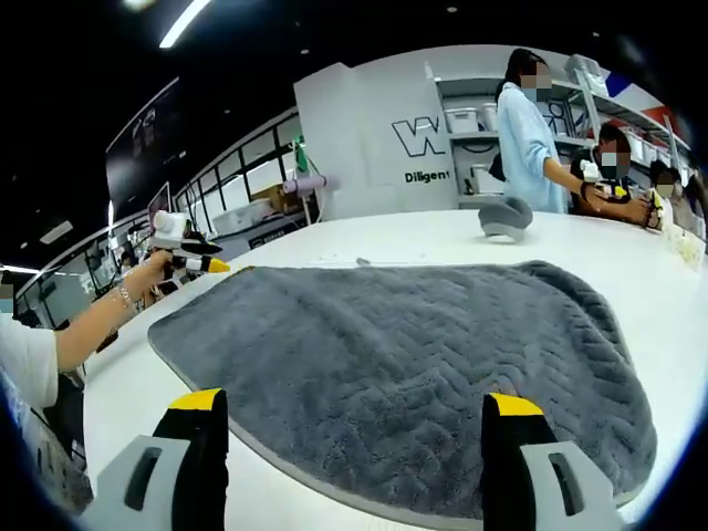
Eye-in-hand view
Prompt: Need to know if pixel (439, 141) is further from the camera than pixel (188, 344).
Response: Yes

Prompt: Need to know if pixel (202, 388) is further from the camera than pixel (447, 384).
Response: Yes

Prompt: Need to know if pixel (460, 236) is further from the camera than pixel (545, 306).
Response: Yes

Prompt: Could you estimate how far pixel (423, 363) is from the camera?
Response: 6.9in

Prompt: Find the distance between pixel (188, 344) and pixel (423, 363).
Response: 12.1in

